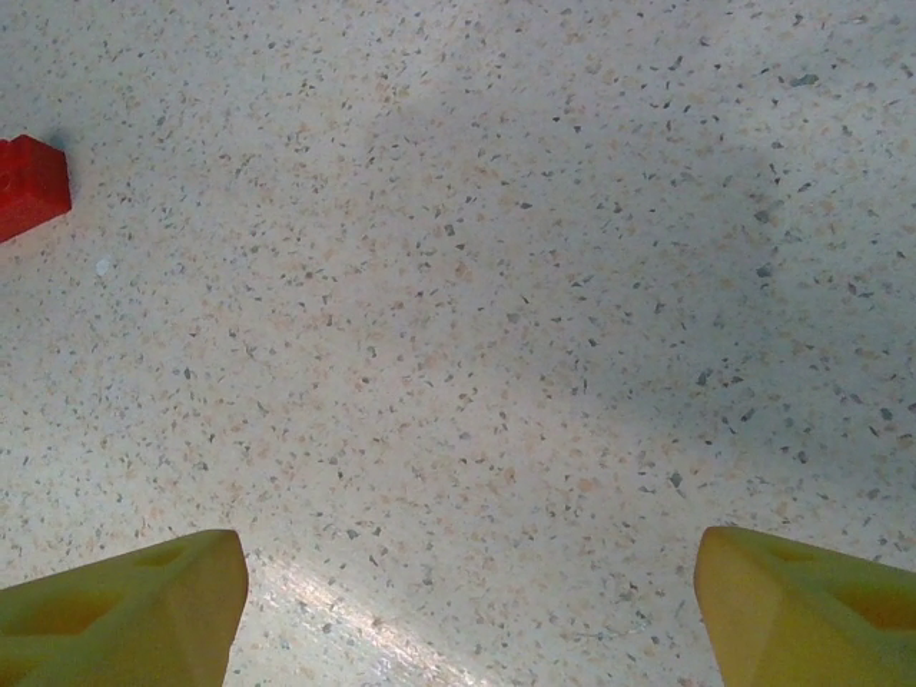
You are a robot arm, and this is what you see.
Input: What's the fingertip-to-target distance if the target is the red lego?
[a] 8.2 centimetres
[b] 15.0 centimetres
[c] 49.3 centimetres
[d] 27.2 centimetres
Output: d
